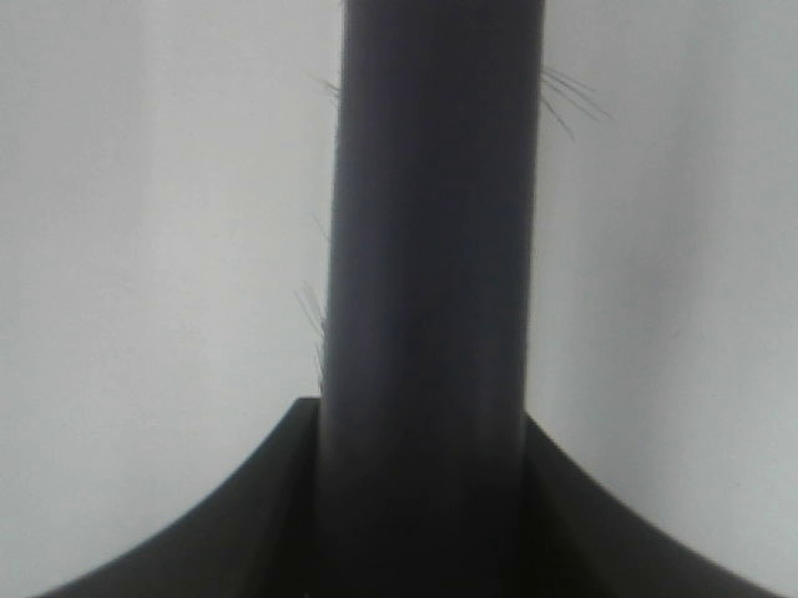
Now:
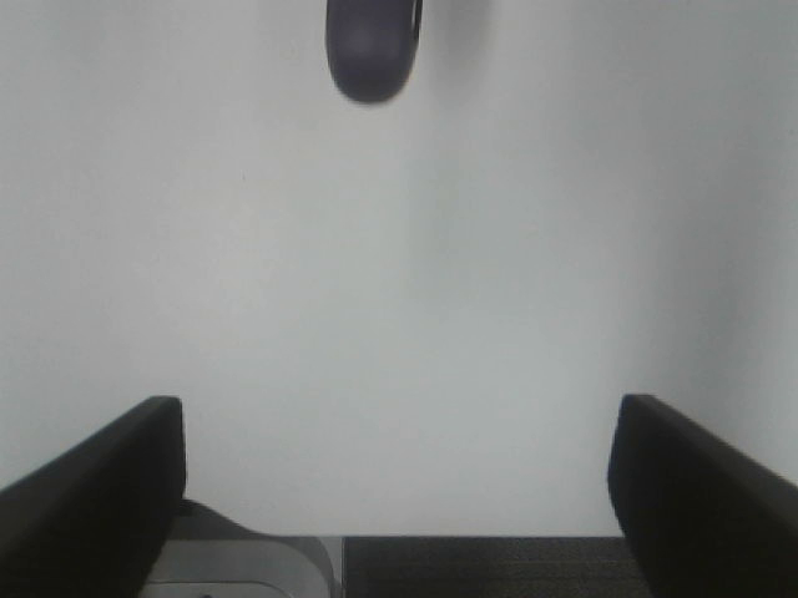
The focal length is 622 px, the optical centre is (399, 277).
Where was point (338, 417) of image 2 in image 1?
out of view
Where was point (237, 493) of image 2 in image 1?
out of view
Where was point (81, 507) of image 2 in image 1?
on the gripper
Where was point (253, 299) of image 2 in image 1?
out of view
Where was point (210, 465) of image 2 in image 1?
out of view
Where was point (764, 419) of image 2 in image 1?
out of view
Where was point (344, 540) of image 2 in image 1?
out of view
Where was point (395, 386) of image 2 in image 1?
out of view
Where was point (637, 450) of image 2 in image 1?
on the gripper
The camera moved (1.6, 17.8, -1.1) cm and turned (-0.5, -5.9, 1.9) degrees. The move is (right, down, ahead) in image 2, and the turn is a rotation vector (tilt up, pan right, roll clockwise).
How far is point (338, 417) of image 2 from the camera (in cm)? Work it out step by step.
Match in image 1: out of view, so can't triangulate
Estimated depth ≈ 33.2 cm
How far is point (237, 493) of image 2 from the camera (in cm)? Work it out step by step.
Match in image 1: out of view, so can't triangulate
Estimated depth ≈ 33.8 cm
